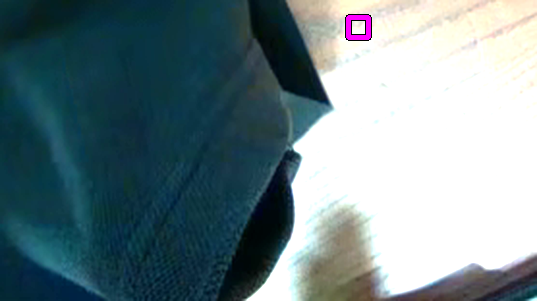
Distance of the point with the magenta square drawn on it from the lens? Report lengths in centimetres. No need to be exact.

32

